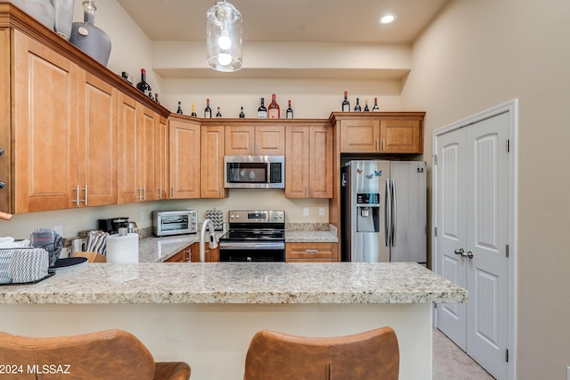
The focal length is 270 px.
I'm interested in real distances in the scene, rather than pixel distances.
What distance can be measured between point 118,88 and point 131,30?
4.01 feet

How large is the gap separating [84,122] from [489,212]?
302cm

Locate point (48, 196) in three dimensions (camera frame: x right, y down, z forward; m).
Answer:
(-1.33, 0.04, 1.55)

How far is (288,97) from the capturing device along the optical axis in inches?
151

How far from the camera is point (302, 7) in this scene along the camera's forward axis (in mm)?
2790

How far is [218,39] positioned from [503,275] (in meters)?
2.52

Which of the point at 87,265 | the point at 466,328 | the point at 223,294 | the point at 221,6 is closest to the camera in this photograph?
the point at 223,294

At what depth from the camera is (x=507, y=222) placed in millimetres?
1973

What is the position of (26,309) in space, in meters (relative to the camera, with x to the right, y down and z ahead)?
(-0.99, 0.46, 1.05)

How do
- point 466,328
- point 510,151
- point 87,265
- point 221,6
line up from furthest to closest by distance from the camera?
point 466,328
point 510,151
point 221,6
point 87,265

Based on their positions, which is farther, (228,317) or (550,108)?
(550,108)

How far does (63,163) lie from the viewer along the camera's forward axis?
1649 mm

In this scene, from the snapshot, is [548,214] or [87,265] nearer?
[87,265]

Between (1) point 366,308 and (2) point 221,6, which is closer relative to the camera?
(1) point 366,308

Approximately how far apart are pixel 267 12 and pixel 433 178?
8.12ft

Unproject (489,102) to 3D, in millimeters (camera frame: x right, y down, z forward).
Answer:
(1601, -690, 2149)

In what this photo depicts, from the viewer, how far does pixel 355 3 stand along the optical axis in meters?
2.72

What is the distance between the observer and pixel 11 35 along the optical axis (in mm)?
1343

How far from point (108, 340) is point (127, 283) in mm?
320

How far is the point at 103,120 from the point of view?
79.8 inches

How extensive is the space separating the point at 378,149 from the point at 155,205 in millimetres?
2907

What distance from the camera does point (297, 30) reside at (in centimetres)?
320

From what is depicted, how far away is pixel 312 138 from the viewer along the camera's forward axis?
3497mm
